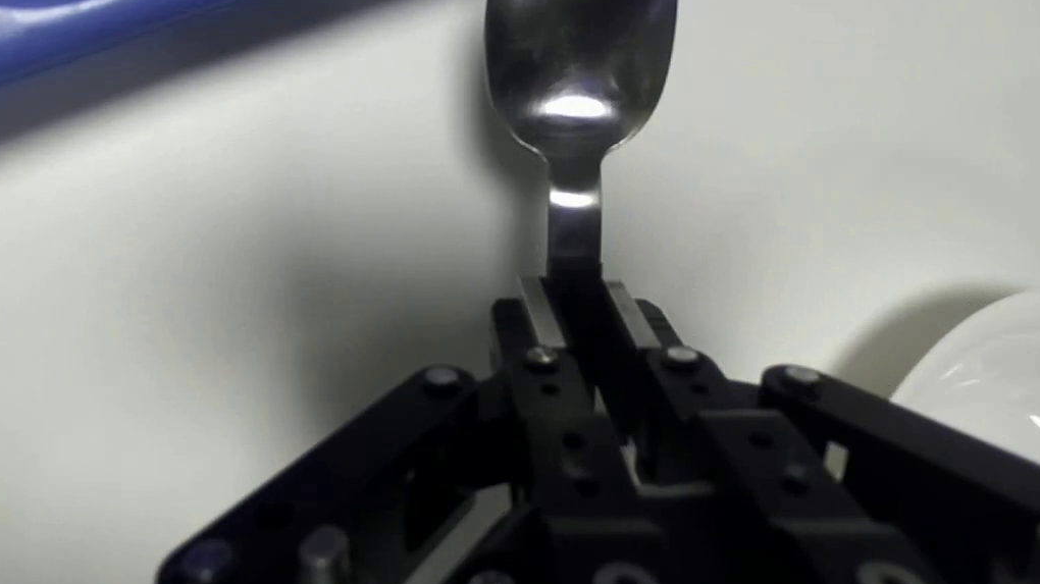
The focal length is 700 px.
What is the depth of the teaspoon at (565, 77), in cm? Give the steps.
Physical span ~ 4.1 cm
Edges: (487, 77), (666, 77)
Span in pixels = 666 - 487 = 179 px
Depth = focal length * physical span / span in pixels = 700 * 4.1 / 179 = 16.0 cm
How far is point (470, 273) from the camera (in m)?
0.211
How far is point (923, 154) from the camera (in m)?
0.254
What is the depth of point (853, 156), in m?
0.246
